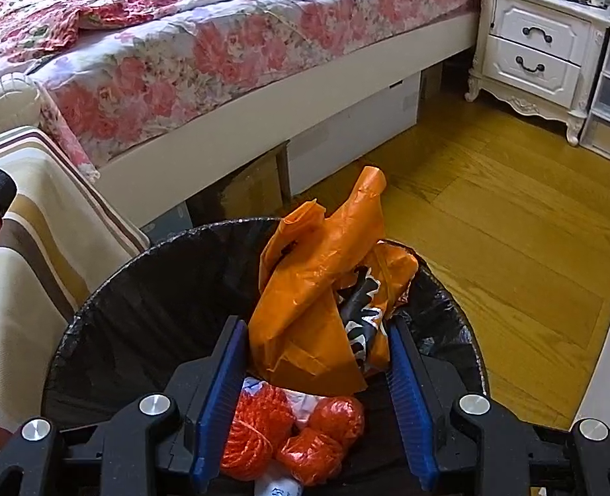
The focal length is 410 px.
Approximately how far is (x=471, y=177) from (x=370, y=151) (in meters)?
0.350

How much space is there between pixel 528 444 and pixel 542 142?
1.636 metres

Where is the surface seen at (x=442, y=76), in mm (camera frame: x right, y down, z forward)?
(638, -790, 1697)

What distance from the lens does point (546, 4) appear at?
42.96 inches

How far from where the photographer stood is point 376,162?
129.6 centimetres

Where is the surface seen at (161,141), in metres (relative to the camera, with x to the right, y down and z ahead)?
(-0.269, -0.196, 0.713)

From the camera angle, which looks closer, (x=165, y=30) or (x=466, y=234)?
(x=165, y=30)

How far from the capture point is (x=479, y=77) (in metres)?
1.490

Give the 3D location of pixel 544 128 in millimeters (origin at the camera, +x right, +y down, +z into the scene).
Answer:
(992, -485, 1434)

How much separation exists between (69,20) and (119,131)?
219mm

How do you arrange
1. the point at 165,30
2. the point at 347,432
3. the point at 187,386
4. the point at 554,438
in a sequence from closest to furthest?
the point at 554,438 → the point at 187,386 → the point at 347,432 → the point at 165,30

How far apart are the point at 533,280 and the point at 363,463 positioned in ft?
2.840

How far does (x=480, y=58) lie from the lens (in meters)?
1.427

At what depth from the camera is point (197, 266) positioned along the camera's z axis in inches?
12.10

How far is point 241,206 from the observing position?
101.8 cm

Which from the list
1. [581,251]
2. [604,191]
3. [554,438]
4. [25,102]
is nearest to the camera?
[554,438]

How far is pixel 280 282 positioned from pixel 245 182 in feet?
2.944

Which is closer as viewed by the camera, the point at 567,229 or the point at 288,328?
the point at 288,328

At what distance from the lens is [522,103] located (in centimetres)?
141.6

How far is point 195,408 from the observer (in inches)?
3.14

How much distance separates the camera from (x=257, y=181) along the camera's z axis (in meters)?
1.018

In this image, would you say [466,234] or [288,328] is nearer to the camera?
[288,328]

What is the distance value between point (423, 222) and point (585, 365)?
580mm
